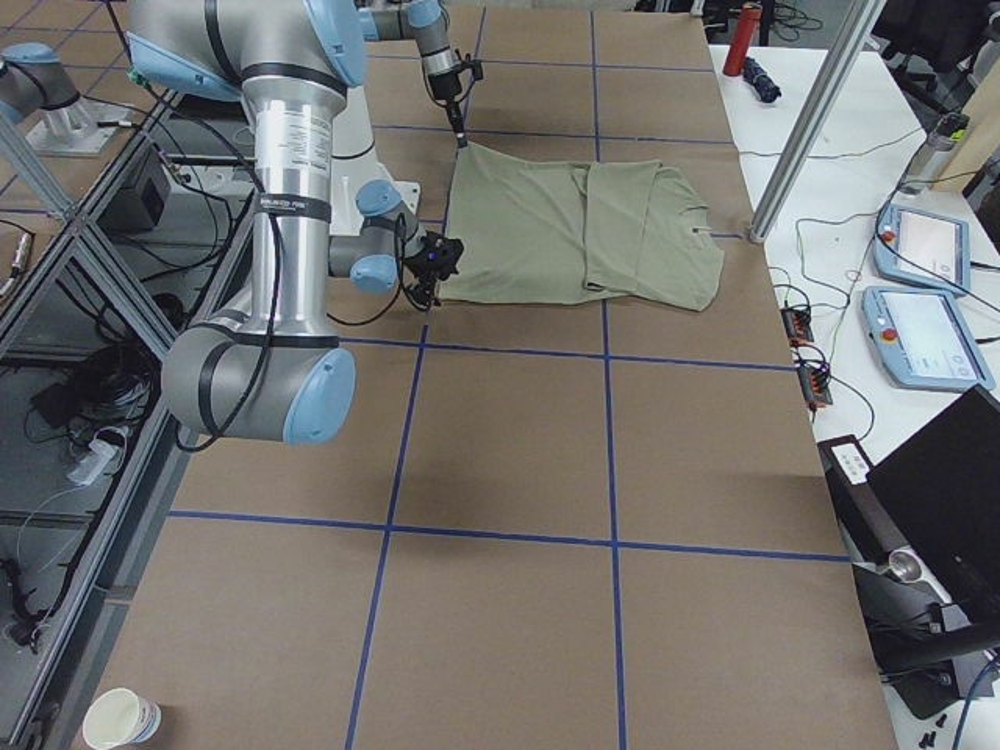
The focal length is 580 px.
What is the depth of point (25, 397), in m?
2.010
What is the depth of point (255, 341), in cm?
64.2
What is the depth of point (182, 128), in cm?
315.5
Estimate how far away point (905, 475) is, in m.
0.938
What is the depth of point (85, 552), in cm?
170.3
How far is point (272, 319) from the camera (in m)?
0.649
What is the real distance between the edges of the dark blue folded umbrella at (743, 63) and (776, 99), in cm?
21.4
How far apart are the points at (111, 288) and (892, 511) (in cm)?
201.5
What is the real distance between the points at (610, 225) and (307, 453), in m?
0.912
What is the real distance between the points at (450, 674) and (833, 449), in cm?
84.4
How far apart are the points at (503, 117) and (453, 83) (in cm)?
39.2
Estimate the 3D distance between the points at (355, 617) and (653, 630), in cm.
48.2
